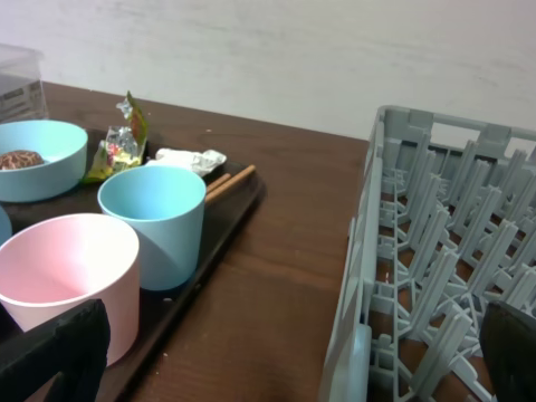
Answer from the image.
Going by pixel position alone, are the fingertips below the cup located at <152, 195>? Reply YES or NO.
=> YES
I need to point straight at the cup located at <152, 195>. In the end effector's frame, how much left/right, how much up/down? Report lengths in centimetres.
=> 12.6 cm left; 5.4 cm down
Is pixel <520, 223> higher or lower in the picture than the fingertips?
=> higher
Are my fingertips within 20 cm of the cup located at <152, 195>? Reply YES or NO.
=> NO
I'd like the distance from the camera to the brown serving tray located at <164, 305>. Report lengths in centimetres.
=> roughly 28.6 cm
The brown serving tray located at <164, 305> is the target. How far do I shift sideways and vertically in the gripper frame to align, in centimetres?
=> 10.7 cm left; 12.4 cm down
